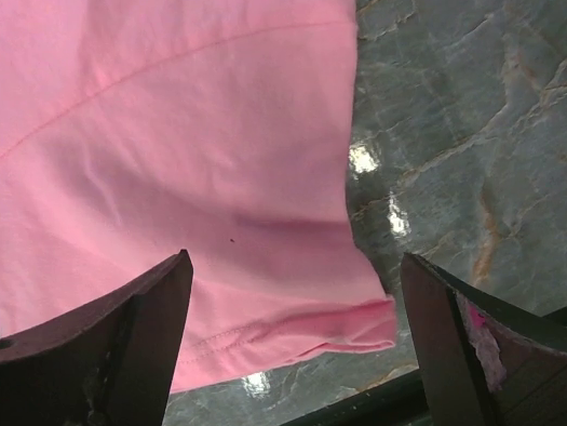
The fingertips would draw even with the bright pink cotton t-shirt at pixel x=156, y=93 after a forward move of 7.5 cm.
To line up with the bright pink cotton t-shirt, the gripper must shift left.
